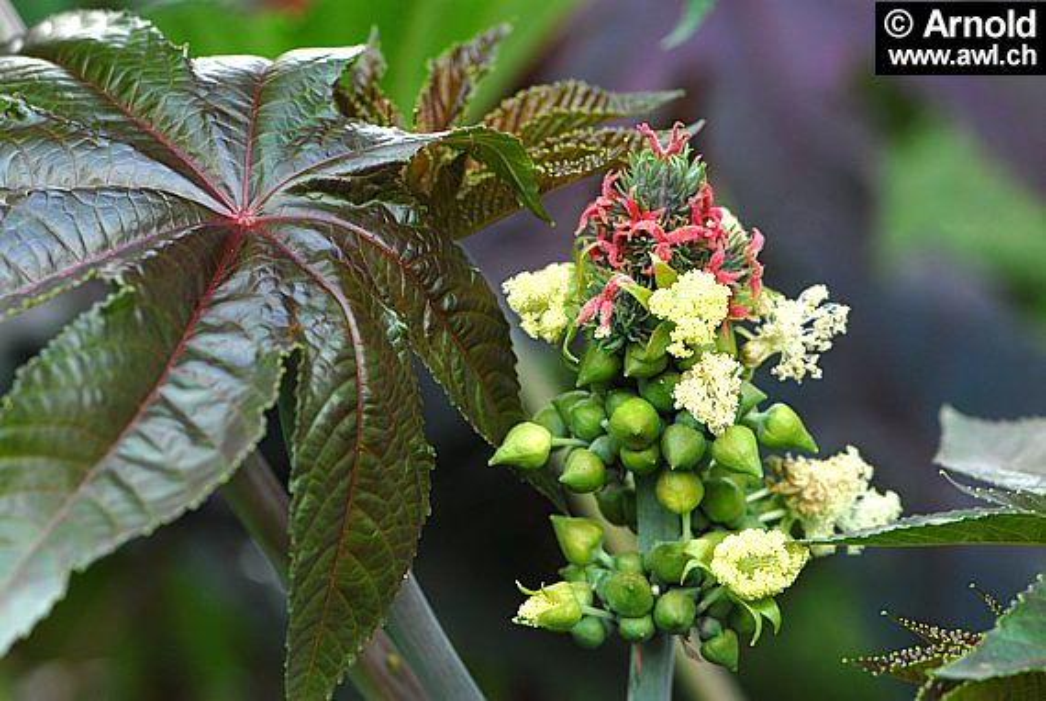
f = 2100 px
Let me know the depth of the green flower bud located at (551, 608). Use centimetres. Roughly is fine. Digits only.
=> 35
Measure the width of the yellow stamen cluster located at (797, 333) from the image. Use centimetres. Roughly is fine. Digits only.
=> 2
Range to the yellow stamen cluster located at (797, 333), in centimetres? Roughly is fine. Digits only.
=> 36
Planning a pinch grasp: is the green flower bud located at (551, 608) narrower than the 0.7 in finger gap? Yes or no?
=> yes
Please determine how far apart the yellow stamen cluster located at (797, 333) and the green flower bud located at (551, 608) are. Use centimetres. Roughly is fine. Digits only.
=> 6
